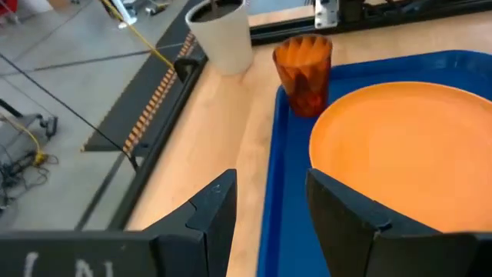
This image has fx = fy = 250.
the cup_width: 7.7 centimeters
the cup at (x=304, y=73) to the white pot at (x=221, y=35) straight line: 21.2 centimeters
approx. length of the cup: 13.2 centimeters
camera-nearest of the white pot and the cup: The cup
